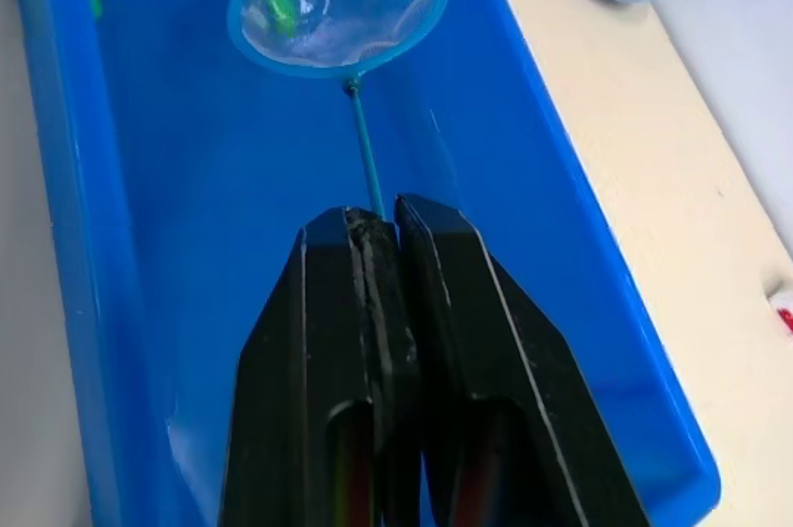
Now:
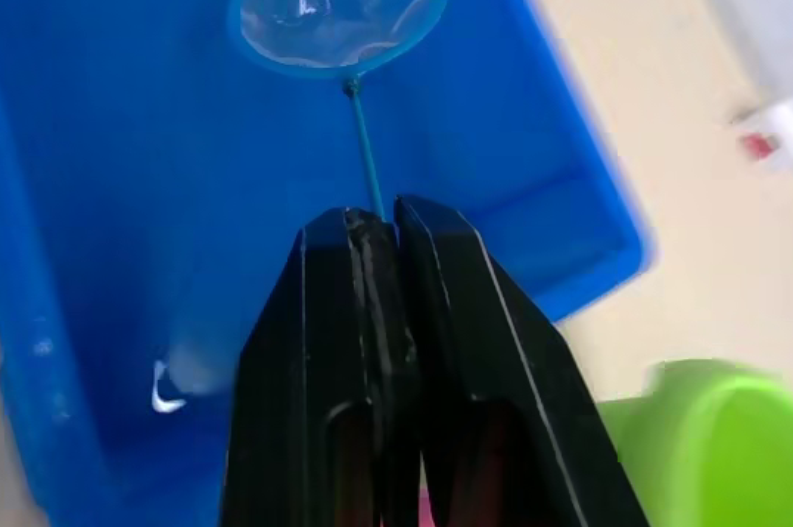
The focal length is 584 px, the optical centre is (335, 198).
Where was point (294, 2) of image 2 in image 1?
moved
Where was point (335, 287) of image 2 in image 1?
on the gripper
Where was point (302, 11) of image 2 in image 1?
moved
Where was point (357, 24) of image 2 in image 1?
moved
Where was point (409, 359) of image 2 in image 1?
on the gripper
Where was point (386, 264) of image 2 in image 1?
on the gripper
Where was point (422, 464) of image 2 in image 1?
on the gripper
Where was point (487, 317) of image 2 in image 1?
on the gripper
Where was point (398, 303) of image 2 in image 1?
on the gripper
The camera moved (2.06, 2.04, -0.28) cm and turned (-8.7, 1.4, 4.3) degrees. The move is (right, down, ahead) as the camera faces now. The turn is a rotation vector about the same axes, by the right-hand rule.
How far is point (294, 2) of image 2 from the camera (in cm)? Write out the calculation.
Match in image 1: it moved, so can't triangulate
Depth by eye ≈ 20.6 cm
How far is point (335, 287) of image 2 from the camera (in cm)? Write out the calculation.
Match in image 1: it moves with the camera, so can't triangulate
Depth by eye ≈ 6.6 cm
